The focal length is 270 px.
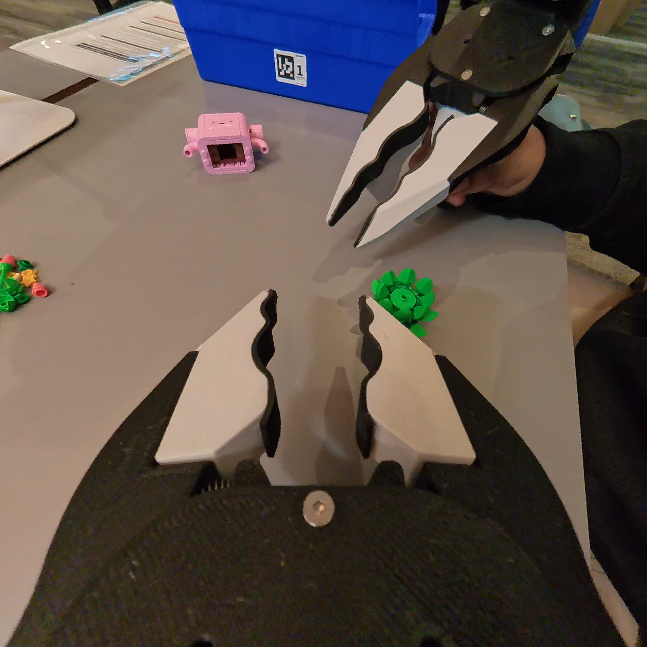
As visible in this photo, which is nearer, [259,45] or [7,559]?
[7,559]

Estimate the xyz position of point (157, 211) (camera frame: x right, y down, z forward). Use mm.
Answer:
(-148, -100, 243)

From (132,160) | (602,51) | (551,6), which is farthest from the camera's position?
(602,51)

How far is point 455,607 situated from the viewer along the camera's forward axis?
0.04 m

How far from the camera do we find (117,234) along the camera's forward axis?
22.7 centimetres

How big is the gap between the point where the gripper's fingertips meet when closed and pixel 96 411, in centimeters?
14.9

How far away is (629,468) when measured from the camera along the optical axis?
0.15 m

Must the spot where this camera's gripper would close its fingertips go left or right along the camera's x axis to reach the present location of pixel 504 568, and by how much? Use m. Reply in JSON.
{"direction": "right", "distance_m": 0.029}

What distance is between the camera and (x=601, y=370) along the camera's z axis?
0.625ft

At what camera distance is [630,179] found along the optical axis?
21.7cm

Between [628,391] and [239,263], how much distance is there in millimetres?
280

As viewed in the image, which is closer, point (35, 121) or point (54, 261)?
point (54, 261)

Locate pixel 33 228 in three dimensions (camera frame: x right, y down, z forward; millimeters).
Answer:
(-241, -79, 226)

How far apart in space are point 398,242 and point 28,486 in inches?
11.23

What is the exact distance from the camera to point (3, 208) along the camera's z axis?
0.23 metres

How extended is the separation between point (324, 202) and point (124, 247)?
0.18m

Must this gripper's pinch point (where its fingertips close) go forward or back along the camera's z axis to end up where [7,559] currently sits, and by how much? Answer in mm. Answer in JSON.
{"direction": "back", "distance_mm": 27}

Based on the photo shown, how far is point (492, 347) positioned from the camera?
0.19m

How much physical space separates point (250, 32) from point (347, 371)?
15.59 inches

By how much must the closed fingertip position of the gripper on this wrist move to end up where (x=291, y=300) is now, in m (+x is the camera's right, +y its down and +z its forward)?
(-0.024, -0.003, 0.051)

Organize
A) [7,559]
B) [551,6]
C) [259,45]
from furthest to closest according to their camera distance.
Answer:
[259,45]
[551,6]
[7,559]

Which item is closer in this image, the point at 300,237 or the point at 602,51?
the point at 300,237

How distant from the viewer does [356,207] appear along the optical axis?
0.849 feet

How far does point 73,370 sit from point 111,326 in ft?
0.11

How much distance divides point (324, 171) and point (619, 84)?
3.26 metres

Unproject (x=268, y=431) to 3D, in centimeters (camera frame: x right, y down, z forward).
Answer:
(-1.5, 2.9, 7.2)

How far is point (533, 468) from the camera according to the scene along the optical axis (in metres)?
0.06
